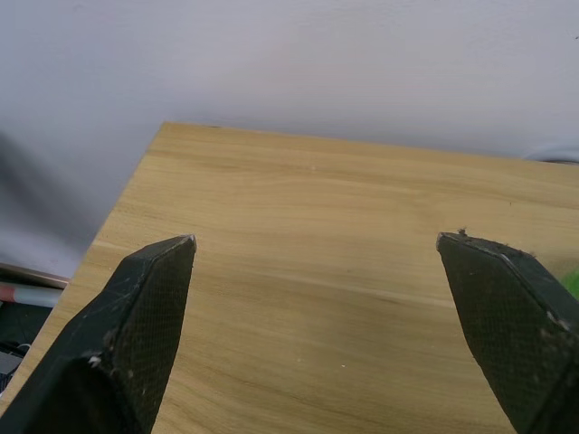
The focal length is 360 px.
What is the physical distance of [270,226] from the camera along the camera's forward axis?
0.206 metres

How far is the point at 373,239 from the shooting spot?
192 mm

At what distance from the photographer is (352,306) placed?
168 millimetres

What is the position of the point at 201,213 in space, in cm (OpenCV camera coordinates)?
(-5.2, 0.0, 21.8)

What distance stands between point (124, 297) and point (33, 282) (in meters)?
0.942

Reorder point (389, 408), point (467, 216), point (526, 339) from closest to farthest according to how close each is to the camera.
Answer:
point (526, 339) < point (389, 408) < point (467, 216)

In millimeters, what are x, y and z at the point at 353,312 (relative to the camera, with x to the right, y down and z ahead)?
(31, 46, 166)

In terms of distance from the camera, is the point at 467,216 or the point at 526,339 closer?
the point at 526,339

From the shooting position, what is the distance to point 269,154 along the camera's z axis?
0.245m

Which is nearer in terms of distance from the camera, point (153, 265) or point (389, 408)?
point (153, 265)

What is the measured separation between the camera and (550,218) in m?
0.190

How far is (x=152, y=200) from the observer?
0.230 m

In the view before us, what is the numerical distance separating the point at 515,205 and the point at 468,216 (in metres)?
0.029

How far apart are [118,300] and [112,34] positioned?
0.226 m

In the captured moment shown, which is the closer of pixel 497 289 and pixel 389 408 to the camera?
pixel 497 289

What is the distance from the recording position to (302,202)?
21.5 cm

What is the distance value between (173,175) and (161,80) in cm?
6.7

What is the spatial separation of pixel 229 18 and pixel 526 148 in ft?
0.641

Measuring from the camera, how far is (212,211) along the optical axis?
8.58 inches

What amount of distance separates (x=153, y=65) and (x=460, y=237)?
0.739ft

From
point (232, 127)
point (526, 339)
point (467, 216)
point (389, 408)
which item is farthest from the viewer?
point (232, 127)

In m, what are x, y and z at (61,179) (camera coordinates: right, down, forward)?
(-0.255, -0.039, 0.404)

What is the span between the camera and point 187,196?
0.750 ft
